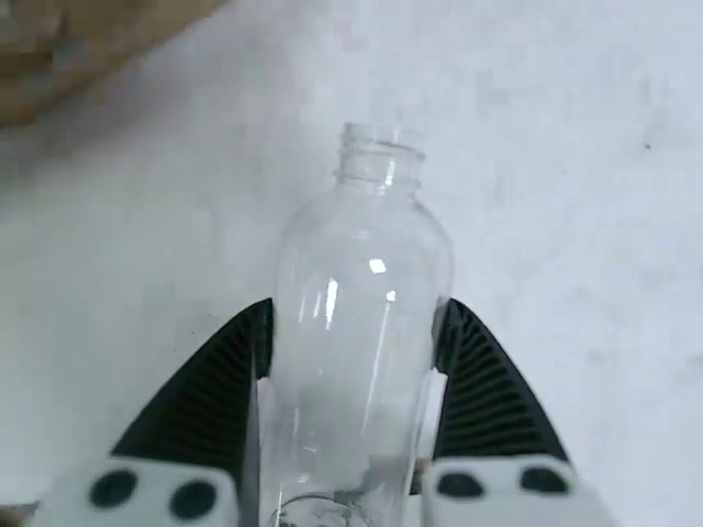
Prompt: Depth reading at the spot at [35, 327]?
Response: Approximately 20.8 cm.

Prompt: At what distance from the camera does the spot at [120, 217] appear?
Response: Approximately 18.8 cm.

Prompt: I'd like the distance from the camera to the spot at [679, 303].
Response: Approximately 18.3 cm.

